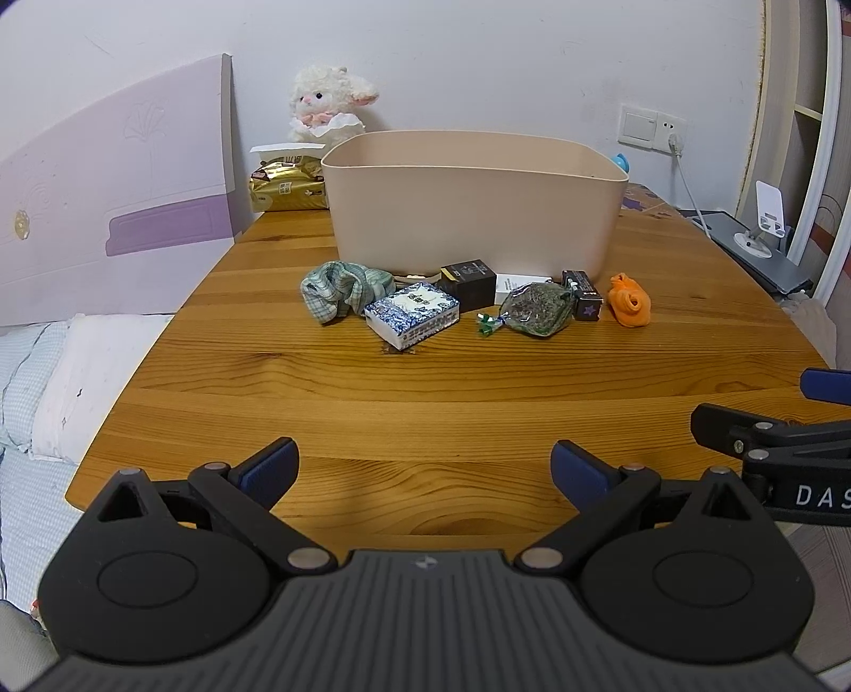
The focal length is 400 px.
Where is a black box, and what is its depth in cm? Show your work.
Pixel: (468, 281)
Opposite edges: (444, 291), (495, 281)
Size in pixels = √((495 - 444)² + (291 - 281)²) = 52 px
Real size ≈ 4.6 cm
Distance from the camera = focal length · real size / size in pixels = 400 · 4.6 / 52 = 35.4 cm
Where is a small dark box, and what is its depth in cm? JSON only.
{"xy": [582, 296], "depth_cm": 33.1}
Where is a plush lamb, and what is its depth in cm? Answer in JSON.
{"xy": [327, 101], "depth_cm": 56.3}
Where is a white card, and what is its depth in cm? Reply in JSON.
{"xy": [518, 284], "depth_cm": 36.1}
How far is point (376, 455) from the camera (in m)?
0.238
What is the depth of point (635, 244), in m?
0.481
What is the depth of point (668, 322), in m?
0.343
